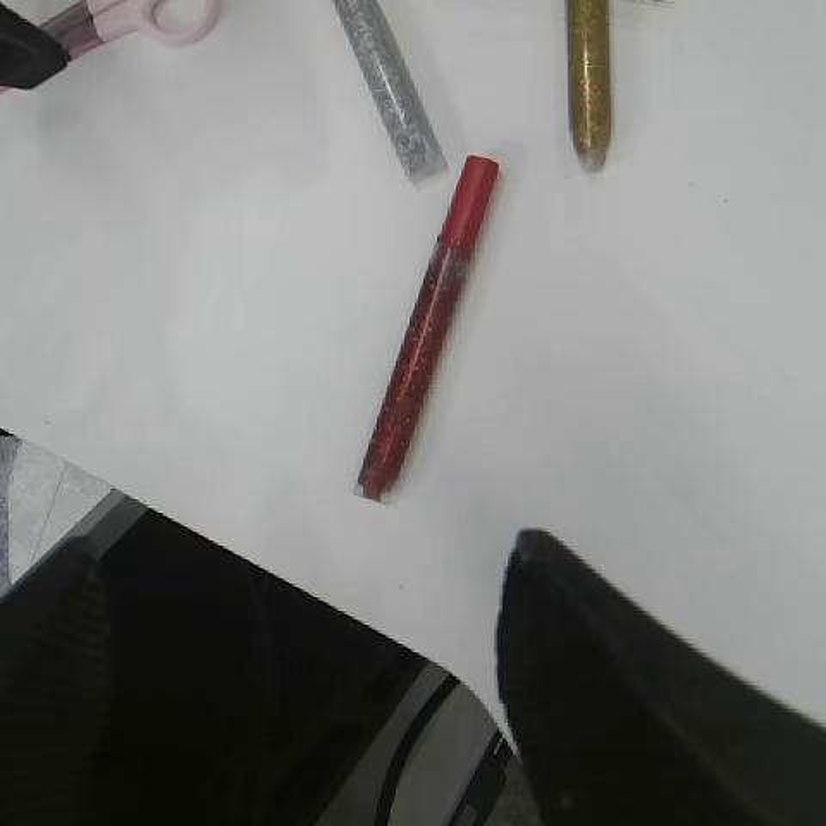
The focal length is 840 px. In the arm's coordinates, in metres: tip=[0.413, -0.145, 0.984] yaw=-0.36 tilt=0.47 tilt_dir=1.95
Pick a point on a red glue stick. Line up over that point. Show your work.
Red glue stick: at (425, 327)
Going straight down, the gripper lands at: (463, 403)
Error right in the image ~ -0.012 m
Error up in the image ~ 0.027 m
Image right, in the arm's axes = (cos(yaw), sin(yaw)) = (cos(-0.36), sin(-0.36)) = (0.936, -0.352)
Image up, in the arm's axes = (-sin(yaw), cos(yaw)) = (0.352, 0.936)
Move = error right * image right + error up * image up = -0.012 * (0.936, -0.352) + 0.027 * (0.352, 0.936) = (-0.002, 0.029) m
New position = tip + move = (0.413, -0.145) + (-0.002, 0.029) = (0.411, -0.116) m
Distance to move = sqrt((-0.002)**2 + 0.029**2) = 0.029 m
Lined up already (within 0.02 m)? 0.029 >= 0.02, so no
